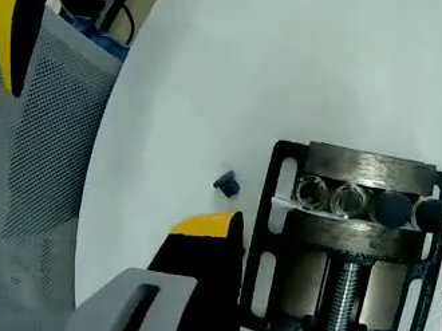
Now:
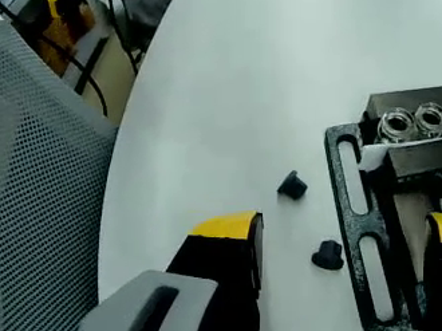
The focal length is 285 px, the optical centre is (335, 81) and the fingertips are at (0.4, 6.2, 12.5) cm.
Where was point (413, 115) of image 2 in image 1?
[332, 191]
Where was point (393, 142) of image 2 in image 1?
[299, 206]
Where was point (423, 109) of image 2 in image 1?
[343, 191]
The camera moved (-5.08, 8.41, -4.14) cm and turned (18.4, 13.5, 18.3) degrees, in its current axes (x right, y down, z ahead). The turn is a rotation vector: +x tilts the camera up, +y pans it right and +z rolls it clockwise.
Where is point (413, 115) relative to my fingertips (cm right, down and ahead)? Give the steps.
Match in image 1: (332, 191)
Lens distortion: small
Without the rotation = (332, 191) rotated by (-18.4, -13.5, -18.3) degrees = (317, 324)
Shift in y = 324 - 115 = 209 px
Pixels from centre = 324 - 81 = 243 px
Depth = (focal length * move down - pixels from centre * move ahead) / shift = (285 * 8.41 - 243 * (-4.14)) / 209 = (2396.85 - (-1006.02)) / 209 = 3402.87 / 209 = 16.3 cm
Right of the camera = (x - centre x) * depth / focal length = (413 - 335) * 16.3 / 285 = 4.5 cm
Down from the camera = (y - centre y) * depth / focal length = (115 - 81) * 16.3 / 285 = 1.9 cm
From the fingertips = (right, down, depth) - fingertips = (4.5, 1.9, 16.3) - (0.4, 6.2, 12.5) = (4.1, -4.3, 3.8) cm
Between the fingers? no
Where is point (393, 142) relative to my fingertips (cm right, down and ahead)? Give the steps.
Match in image 1: (299, 206)
Lens distortion: large, but it has little effect on this depth
Without the rotation = (299, 206) rotated by (-18.4, -13.5, -18.3) degrees = (283, 367)
Shift in y = 367 - 142 = 225 px
Pixels from centre = 367 - 81 = 286 px
Depth = (focal length * move down - pixels from centre * move ahead) / shift = (285 * 8.41 - 286 * (-4.14)) / 225 = (2396.85 - (-1184.04)) / 225 = 3580.89 / 225 = 15.9 cm
Right of the camera = (x - centre x) * depth / focal length = (393 - 335) * 15.9 / 285 = 3.2 cm
Down from the camera = (y - centre y) * depth / focal length = (142 - 81) * 15.9 / 285 = 3.4 cm
From the fingertips = (right, down, depth) - fingertips = (3.2, 3.4, 15.9) - (0.4, 6.2, 12.5) = (2.8, -2.8, 3.4) cm
Between the fingers? no
